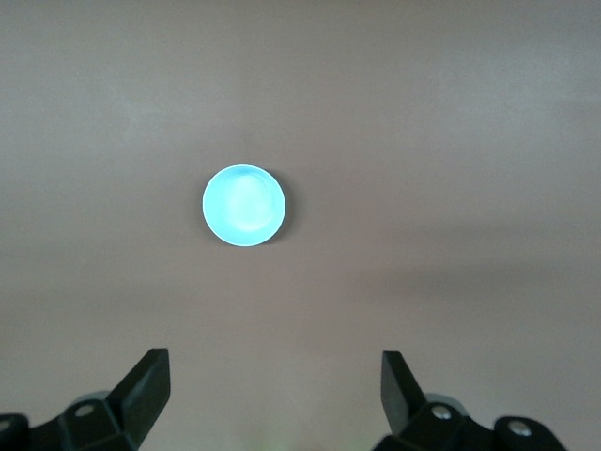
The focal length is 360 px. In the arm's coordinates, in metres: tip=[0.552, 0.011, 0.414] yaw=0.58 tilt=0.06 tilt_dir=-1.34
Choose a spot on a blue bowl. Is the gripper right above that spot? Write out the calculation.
Blue bowl: at (242, 199)
Where the gripper would land: (298, 218)
Gap right in the picture ≈ -0.087 m
Gap up in the picture ≈ 0.032 m
Picture right, in the arm's axes = (cos(yaw), sin(yaw)) = (cos(0.58), sin(0.58)) = (0.836, 0.548)
Picture up, in the arm's axes = (-sin(yaw), cos(yaw)) = (-0.548, 0.836)
Move = gap right × picture right + gap up × picture up = -0.087 × (0.836, 0.548) + 0.032 × (-0.548, 0.836) = (-0.090, -0.021) m
Target = tip + move = (0.552, 0.011) + (-0.090, -0.021) = (0.462, -0.010) m
Distance to move = √((-0.090)² + (-0.021)²) = 0.092 m
Lined up (within 0.02 m)? 0.092 ≥ 0.02, so no
